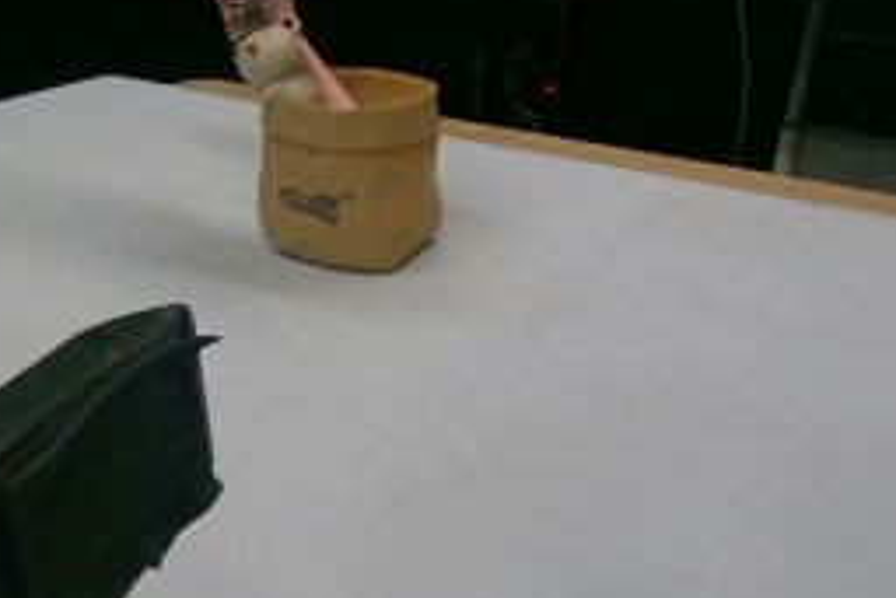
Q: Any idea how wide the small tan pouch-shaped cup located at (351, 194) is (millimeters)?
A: approx. 75 millimetres
